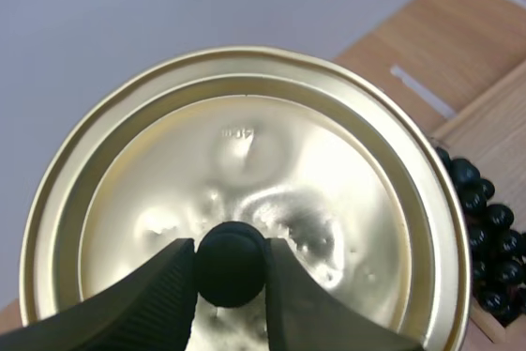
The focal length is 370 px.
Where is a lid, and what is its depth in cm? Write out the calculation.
Pixel: (272, 139)
Edge pixels: (47, 173), (464, 224)
Span in pixels = √((464 − 47)² + (224 − 173)²) = 420 px
Actual span ≈ 16.8 cm
Distance from the camera = focal length × actual span / span in pixels = 370 × 16.8 / 420 = 14.8 cm
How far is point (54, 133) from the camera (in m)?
0.277
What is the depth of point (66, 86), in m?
0.260
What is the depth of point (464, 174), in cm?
26.0
